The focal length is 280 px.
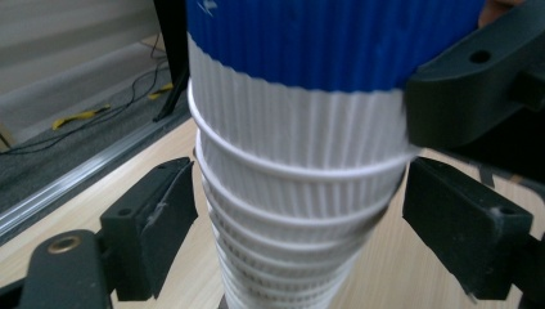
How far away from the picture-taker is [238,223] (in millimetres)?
81

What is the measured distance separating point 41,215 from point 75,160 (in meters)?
0.35

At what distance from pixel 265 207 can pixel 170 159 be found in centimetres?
41.7

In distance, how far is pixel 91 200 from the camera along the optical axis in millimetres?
386

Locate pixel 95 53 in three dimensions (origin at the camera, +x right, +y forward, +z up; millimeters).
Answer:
(-967, 1508, 552)

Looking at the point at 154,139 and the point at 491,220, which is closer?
the point at 491,220

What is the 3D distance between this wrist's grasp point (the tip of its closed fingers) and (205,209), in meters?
0.31

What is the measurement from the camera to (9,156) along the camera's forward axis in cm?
124.4

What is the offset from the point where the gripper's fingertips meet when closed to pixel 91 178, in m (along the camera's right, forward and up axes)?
(-0.760, 1.033, -0.090)

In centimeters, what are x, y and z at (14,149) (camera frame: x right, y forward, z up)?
(-118.6, 127.1, 2.2)

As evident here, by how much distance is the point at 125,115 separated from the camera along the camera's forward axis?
154.1 cm

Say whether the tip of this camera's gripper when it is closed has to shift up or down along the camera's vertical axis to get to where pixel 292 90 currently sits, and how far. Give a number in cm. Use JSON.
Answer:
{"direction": "up", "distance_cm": 1.9}

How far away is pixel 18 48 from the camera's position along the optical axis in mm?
1223

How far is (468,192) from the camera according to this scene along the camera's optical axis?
70 mm

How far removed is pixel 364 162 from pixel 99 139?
1593mm

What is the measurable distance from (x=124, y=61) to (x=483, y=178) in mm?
2141

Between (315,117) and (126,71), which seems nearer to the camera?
(315,117)

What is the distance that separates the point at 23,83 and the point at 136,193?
169.9cm

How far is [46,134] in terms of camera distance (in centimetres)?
136.4

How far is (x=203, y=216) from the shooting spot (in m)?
0.38

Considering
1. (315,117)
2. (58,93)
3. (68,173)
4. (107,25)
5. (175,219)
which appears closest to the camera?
(315,117)

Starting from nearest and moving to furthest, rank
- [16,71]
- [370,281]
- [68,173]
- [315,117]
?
[315,117]
[370,281]
[68,173]
[16,71]

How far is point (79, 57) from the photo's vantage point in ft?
4.74

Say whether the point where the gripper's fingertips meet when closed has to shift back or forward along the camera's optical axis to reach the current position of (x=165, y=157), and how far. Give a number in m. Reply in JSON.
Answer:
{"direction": "forward", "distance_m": 0.342}

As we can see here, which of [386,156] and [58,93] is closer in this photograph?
[386,156]

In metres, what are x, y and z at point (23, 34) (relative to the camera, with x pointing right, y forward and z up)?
(-1.091, 1.214, 0.528)

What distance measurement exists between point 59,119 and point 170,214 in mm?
1770
